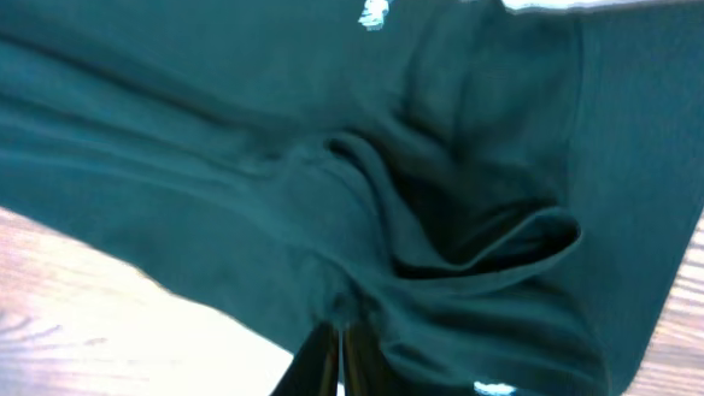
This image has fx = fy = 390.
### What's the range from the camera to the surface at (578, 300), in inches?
8.3 inches

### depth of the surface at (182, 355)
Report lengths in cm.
29.7 centimeters

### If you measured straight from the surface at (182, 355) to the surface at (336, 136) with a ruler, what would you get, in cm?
21.5 centimeters

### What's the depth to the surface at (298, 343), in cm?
25.9 centimeters

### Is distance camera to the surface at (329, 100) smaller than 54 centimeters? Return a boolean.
True

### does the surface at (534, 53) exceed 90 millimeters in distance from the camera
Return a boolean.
True

